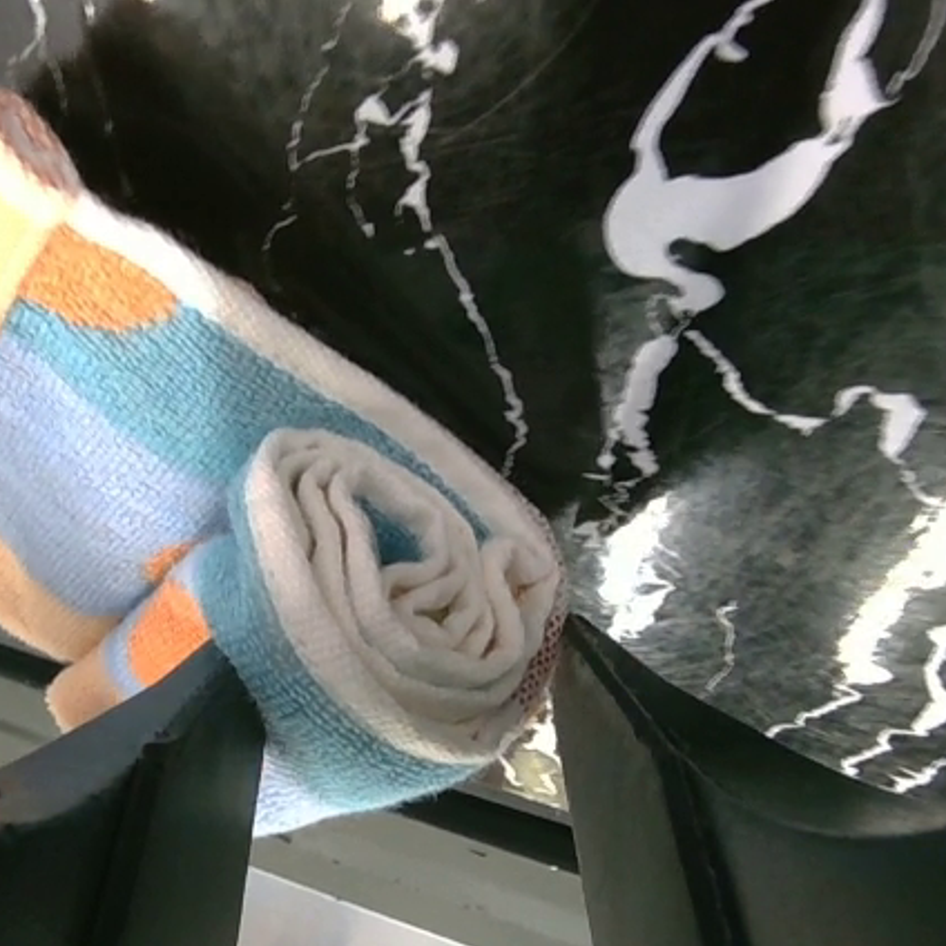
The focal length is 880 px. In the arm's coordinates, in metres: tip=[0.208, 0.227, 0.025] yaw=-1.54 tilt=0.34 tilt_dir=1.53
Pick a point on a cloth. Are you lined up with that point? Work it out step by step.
Cloth: pixel (112, 451)
Going straight down, the gripper lands at: (411, 632)
Offset right in the picture ~ -0.049 m
Offset up in the picture ~ 0.029 m
Picture right, in the arm's axes = (cos(yaw), sin(yaw)) = (cos(-1.54), sin(-1.54)) = (0.031, -1.000)
Picture up, in the arm's axes = (-sin(yaw), cos(yaw)) = (1.000, 0.031)
Move = offset right * picture right + offset up * picture up = -0.049 * (0.031, -1.000) + 0.029 * (1.000, 0.031) = (0.027, 0.050) m
New position = tip + move = (0.208, 0.227) + (0.027, 0.050) = (0.235, 0.277) m
Length of the move = sqrt(0.027**2 + 0.050**2) = 0.057 m
Lined up (within 0.02 m)? 0.057 >= 0.02, so no
